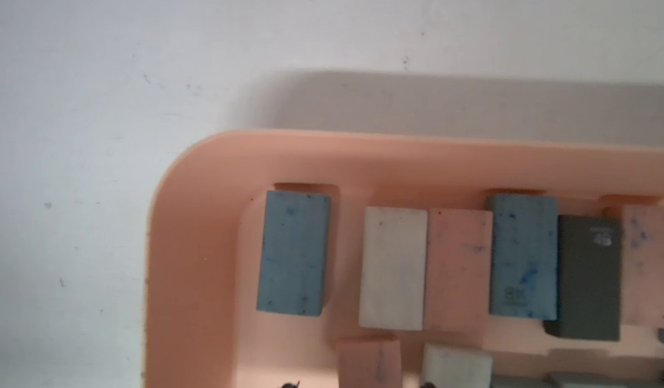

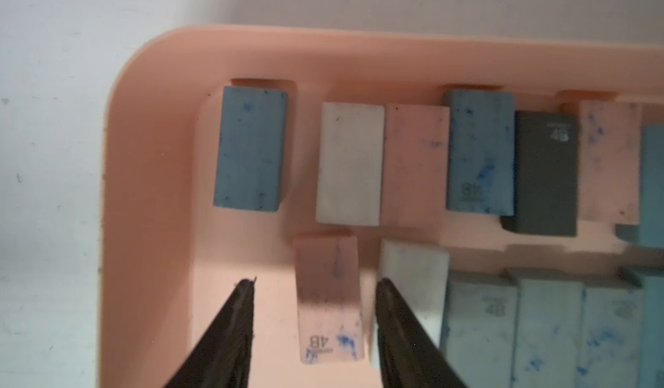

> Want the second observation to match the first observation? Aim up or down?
up
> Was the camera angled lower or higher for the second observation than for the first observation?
lower
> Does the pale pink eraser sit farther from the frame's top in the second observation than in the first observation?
no
